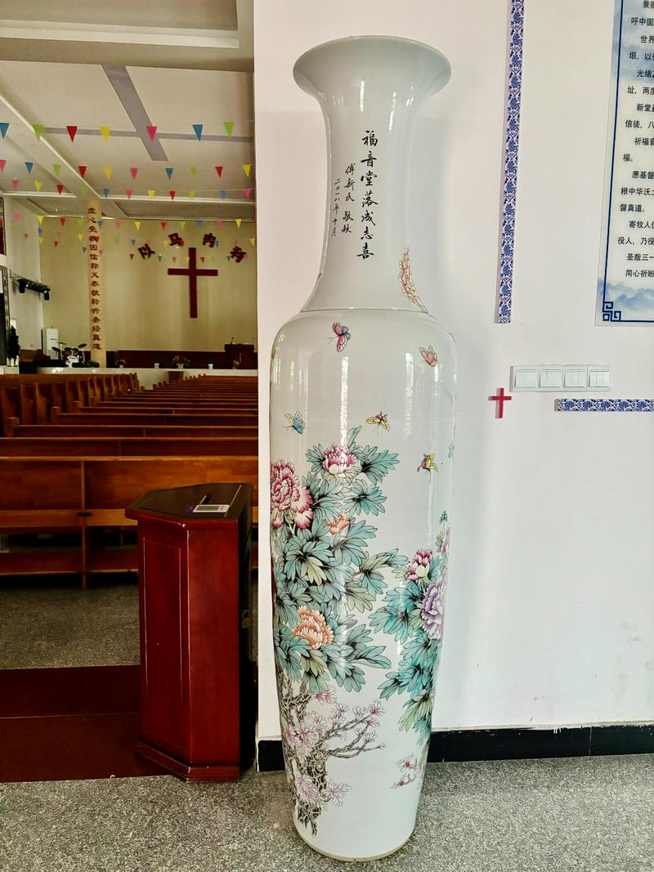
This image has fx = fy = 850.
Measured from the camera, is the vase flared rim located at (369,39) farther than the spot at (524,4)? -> no
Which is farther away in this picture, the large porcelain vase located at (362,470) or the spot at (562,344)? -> spot at (562,344)
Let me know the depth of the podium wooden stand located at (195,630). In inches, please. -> 111.7
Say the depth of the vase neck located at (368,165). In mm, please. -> 2331
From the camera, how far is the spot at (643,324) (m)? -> 2.927
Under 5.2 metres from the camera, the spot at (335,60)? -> yes
